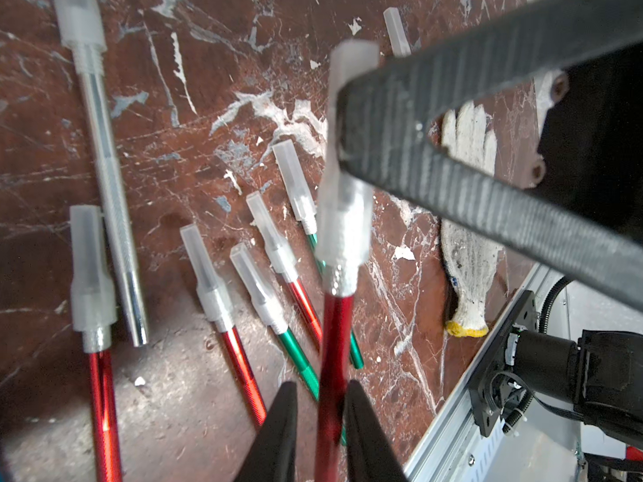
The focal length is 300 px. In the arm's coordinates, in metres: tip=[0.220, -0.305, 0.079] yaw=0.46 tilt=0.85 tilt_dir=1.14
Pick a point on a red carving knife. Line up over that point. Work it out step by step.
Red carving knife: pixel (331, 352)
Going straight down, the gripper lands at: (237, 345)
Error right in the picture ≈ -0.012 m (measured parallel to the ground, though from here the point appears right of the landing spot)
Error up in the picture ≈ 0.021 m (measured parallel to the ground, though from here the point appears below the landing spot)
Picture right, in the arm's axes = (cos(yaw), sin(yaw)) = (cos(0.46), sin(0.46)) = (0.896, 0.444)
Picture up, in the arm's axes = (-sin(yaw), cos(yaw)) = (-0.444, 0.896)
Move = error right * picture right + error up * picture up = -0.012 * (0.896, 0.444) + 0.021 * (-0.444, 0.896) = (-0.020, 0.013) m
New position = tip + move = (0.220, -0.305) + (-0.020, 0.013) = (0.200, -0.292) m
Length of the move = sqrt((-0.020)^2 + 0.013^2) = 0.024 m
Lined up before moving (within 0.02 m)? 0.024 >= 0.02, so no
